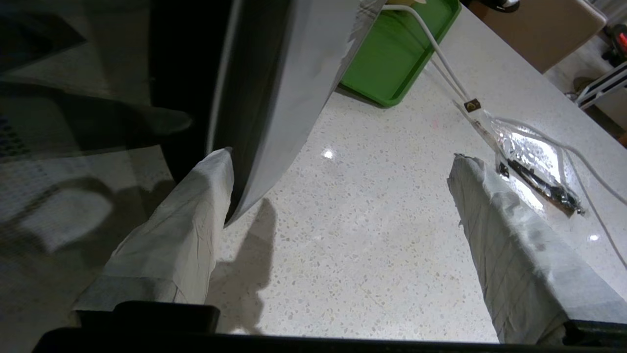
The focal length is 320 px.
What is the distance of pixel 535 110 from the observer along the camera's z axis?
52.3 cm

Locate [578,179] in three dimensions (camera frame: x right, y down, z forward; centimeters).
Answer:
(40.9, 0.3, 48.4)

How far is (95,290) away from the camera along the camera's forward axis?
0.218 ft

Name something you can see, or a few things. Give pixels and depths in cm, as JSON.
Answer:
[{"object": "counter", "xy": [352, 255], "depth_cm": 29.8}]

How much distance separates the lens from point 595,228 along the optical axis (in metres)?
0.447

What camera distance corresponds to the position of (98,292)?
66mm

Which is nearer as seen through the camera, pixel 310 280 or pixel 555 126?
pixel 310 280

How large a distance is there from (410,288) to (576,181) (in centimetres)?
37.1

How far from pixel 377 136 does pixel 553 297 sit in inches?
12.71

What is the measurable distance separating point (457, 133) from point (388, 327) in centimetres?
28.2

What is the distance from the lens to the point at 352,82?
39.9 cm

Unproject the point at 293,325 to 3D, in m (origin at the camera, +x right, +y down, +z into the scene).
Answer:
(-0.017, 0.118, 0.250)

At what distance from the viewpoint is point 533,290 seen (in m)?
0.076

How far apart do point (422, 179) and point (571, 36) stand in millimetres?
1351

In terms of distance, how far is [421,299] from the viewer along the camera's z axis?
0.300m

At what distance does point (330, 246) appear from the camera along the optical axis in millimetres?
294

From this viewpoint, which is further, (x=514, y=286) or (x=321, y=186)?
(x=321, y=186)

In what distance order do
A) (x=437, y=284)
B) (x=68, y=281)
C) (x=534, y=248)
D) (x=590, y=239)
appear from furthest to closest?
(x=590, y=239)
(x=437, y=284)
(x=68, y=281)
(x=534, y=248)
